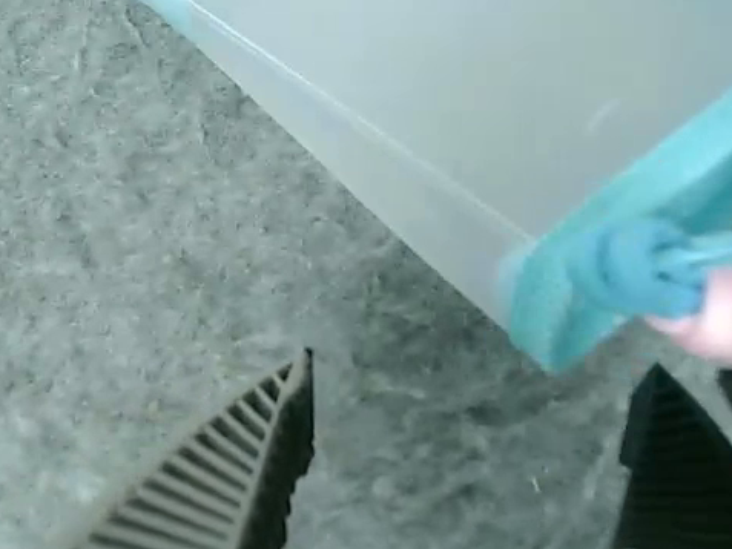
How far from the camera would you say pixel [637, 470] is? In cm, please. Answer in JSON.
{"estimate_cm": 9.5}
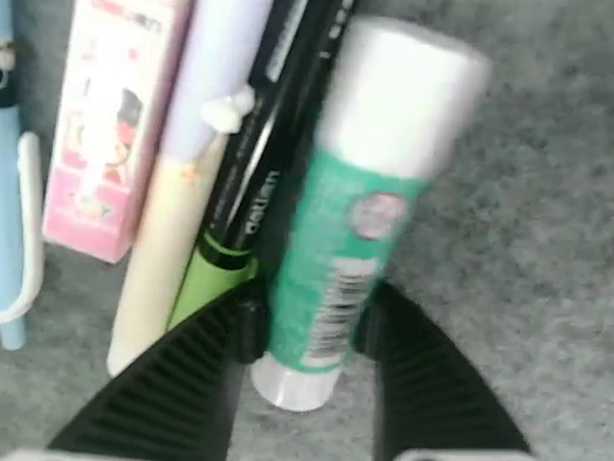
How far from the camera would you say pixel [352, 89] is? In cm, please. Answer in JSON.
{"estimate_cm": 8.4}
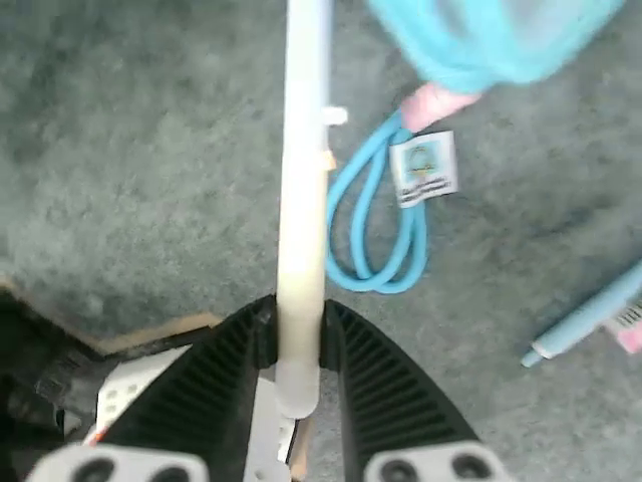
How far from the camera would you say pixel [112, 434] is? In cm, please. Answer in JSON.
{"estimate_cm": 7.9}
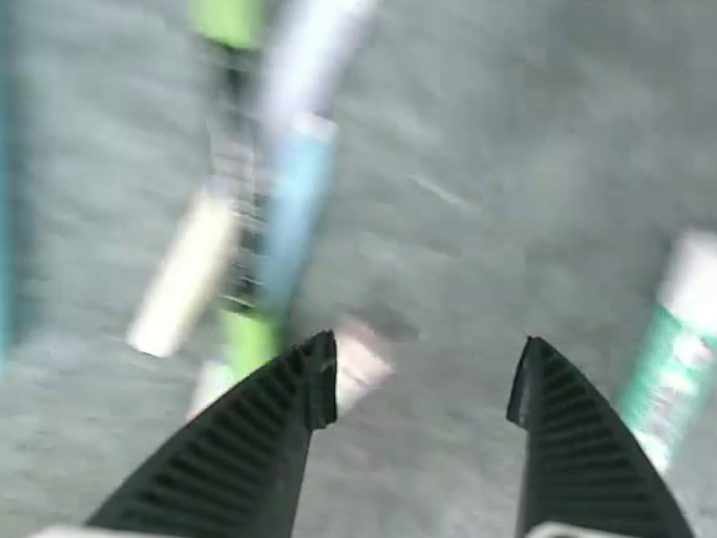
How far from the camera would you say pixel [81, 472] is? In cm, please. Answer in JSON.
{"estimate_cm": 24.3}
